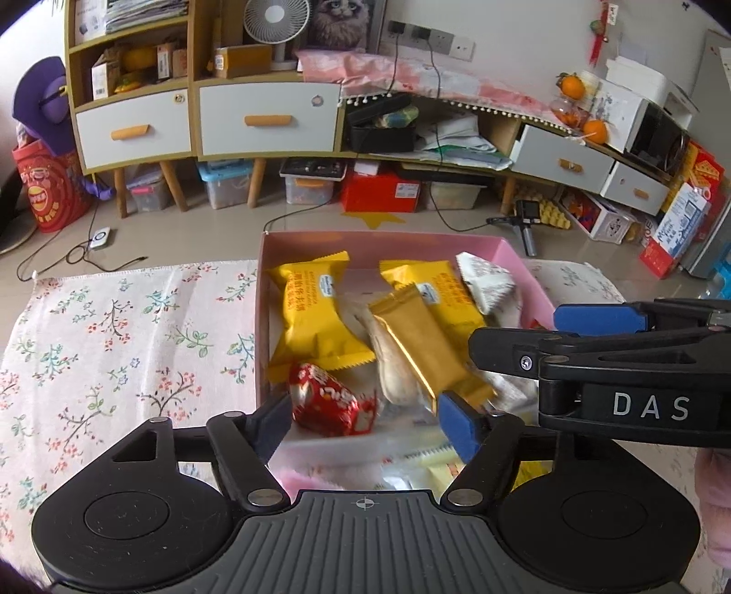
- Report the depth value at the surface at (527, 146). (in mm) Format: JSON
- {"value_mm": 880}
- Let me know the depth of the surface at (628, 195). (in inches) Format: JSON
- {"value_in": 41.0}
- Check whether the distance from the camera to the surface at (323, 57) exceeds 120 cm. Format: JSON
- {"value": false}
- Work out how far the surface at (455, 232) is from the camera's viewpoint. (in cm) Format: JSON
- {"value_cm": 101.9}
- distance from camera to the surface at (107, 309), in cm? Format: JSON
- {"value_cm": 25.7}
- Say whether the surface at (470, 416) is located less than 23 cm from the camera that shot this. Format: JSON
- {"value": true}
